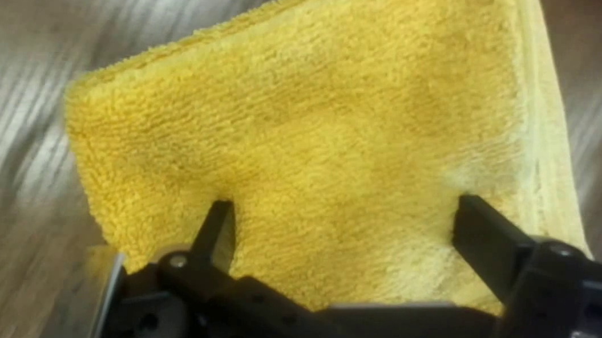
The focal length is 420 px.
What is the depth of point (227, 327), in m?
0.090
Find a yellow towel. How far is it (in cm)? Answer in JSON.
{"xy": [307, 149], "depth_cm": 15.3}
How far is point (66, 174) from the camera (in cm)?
15.5
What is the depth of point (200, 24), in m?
0.154
